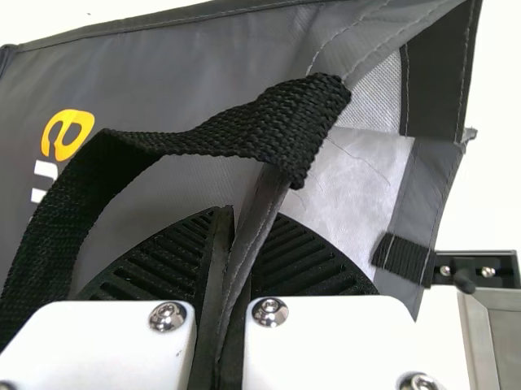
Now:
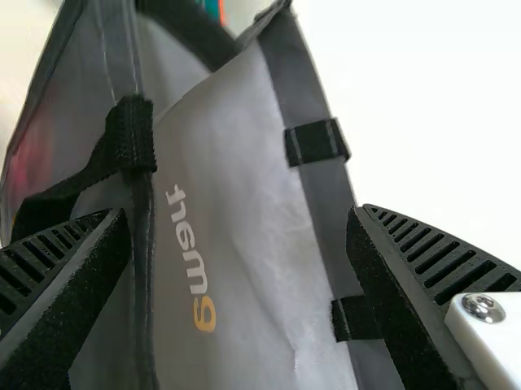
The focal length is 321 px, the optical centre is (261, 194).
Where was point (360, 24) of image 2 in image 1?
out of view
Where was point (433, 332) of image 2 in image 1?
on the gripper
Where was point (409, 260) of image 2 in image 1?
on the gripper
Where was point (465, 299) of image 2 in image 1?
on the gripper
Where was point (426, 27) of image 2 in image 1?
out of view
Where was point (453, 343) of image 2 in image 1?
on the gripper
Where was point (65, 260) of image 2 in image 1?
on the gripper
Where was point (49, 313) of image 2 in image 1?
on the gripper
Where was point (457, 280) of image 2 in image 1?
on the gripper
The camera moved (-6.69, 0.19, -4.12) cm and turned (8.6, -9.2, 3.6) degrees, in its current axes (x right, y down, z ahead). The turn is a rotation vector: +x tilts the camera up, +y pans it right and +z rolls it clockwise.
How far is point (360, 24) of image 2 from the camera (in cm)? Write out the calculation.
In image 1: out of view, so can't triangulate
Estimated depth ≈ 56.7 cm
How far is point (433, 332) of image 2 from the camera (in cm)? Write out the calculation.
In image 1: it moves with the camera, so can't triangulate
Estimated depth ≈ 6.2 cm
